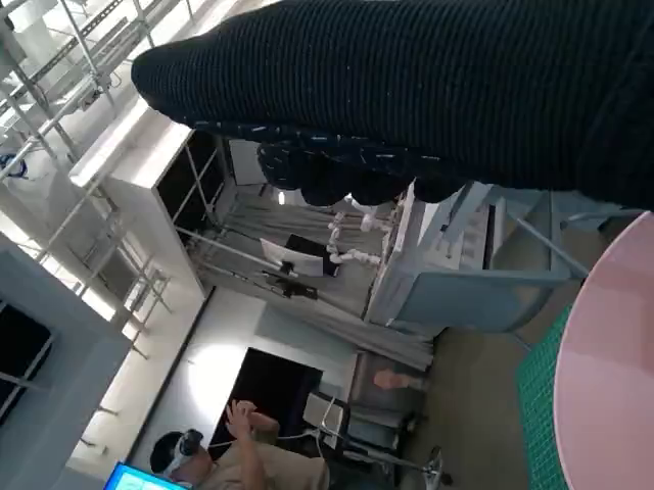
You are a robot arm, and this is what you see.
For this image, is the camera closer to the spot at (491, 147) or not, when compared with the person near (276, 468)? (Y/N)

Y

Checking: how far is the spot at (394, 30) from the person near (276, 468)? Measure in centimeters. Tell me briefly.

Somewhere around 179.0 centimeters.

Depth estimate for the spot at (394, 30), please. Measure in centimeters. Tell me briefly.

It's roughly 6.6 centimeters from the lens.

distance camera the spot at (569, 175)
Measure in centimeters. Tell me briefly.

Looks like 6.2 centimeters.

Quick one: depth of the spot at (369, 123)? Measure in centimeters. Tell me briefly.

Looks like 7.0 centimeters.

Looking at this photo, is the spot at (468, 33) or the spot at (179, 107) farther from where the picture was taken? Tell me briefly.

The spot at (179, 107) lies farther out.

